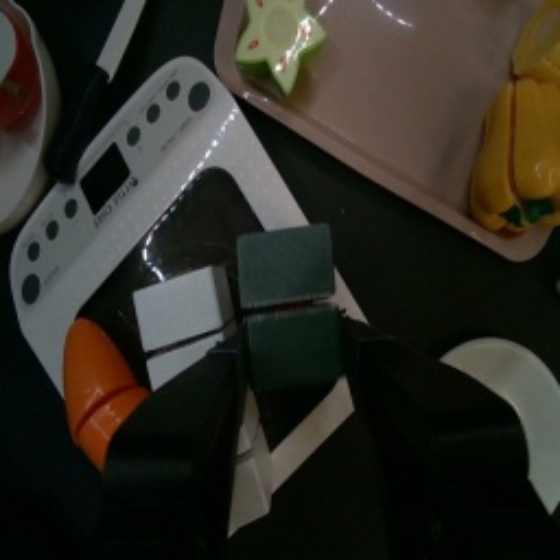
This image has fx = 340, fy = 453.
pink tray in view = yes
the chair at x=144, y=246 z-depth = not in the image
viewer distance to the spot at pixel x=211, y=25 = 20.0 centimeters
